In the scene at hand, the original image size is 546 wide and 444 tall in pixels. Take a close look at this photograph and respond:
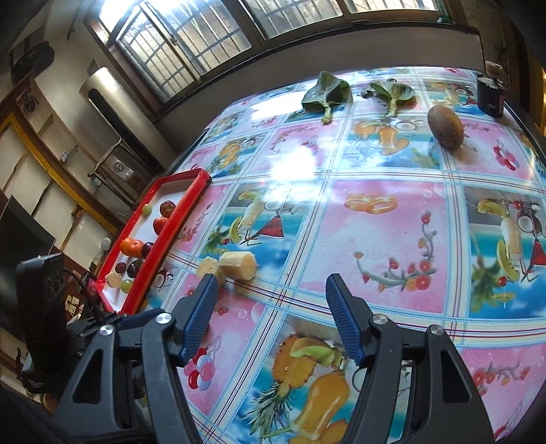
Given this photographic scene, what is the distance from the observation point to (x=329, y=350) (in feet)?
0.41

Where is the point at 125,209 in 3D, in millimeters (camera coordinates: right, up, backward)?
(-1417, 151, -1687)

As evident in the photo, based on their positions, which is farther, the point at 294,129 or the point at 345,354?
the point at 294,129

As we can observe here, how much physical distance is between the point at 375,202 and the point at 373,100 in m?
0.24

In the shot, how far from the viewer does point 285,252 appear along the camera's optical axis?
0.20 m

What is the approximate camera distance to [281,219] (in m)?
0.23

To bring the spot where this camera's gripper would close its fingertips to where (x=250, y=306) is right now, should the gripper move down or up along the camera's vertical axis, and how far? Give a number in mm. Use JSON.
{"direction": "down", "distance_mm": 37}

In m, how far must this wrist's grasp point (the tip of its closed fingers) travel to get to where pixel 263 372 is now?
0.08

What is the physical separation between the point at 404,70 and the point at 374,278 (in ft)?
1.44

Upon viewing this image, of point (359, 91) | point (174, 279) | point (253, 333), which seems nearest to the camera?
point (253, 333)

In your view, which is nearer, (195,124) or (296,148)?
(296,148)

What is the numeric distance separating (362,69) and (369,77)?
6.2cm

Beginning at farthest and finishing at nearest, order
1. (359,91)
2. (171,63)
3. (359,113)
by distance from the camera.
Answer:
1. (171,63)
2. (359,91)
3. (359,113)

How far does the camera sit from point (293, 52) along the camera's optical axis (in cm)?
89.9

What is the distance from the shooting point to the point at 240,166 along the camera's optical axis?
13.48 inches

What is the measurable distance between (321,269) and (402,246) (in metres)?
0.07

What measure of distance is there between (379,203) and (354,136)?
0.13m

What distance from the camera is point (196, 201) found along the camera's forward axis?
0.34 metres

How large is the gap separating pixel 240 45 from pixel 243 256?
1645 mm

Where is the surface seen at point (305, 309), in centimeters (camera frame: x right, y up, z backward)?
(2.8, -6.7, -15.5)

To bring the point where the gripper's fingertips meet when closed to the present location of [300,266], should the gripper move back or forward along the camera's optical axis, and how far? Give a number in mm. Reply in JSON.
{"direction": "forward", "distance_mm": 52}

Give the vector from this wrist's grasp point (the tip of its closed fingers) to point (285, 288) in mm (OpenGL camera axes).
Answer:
(12, -18, -45)

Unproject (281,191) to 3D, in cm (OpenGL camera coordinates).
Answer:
(1.3, 4.1, -25.2)

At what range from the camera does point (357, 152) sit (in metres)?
0.23

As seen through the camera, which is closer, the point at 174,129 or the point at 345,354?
the point at 345,354

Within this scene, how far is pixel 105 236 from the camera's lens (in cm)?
165.7

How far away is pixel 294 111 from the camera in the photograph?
39.3 centimetres
